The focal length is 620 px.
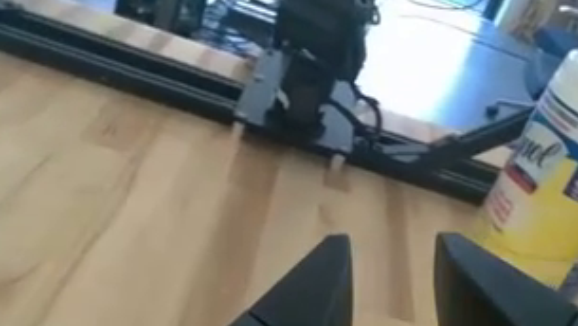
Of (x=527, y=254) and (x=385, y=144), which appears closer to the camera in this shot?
(x=527, y=254)

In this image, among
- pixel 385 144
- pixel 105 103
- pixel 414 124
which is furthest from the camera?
pixel 414 124

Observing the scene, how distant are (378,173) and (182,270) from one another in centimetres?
27.2

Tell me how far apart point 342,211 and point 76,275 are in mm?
244

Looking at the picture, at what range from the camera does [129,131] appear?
22.76 inches

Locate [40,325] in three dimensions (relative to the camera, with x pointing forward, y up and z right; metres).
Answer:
(0.372, -0.094, -0.144)

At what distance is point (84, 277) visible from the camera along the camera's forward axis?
1.354 feet

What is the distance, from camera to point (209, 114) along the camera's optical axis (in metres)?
0.638

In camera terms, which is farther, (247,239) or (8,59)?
(8,59)

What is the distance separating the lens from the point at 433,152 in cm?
63.8

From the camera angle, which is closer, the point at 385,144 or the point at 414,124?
the point at 385,144

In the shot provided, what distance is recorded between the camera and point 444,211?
622 mm

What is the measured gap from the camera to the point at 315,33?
1.917 feet

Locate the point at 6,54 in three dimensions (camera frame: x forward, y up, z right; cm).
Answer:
(63.1, 10.9, -27.9)

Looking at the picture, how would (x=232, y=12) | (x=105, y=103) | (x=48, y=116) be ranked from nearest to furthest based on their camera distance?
(x=48, y=116) < (x=105, y=103) < (x=232, y=12)

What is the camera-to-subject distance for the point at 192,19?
241.1cm

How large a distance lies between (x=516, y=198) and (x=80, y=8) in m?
0.567

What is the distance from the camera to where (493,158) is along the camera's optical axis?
0.698m

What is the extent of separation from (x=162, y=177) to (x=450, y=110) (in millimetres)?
2467

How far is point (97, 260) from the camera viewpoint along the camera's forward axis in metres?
0.429

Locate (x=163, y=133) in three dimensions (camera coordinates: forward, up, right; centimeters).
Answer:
(59.1, 2.8, -11.7)

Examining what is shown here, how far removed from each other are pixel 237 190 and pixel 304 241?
7.9 centimetres

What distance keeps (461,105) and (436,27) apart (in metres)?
1.157
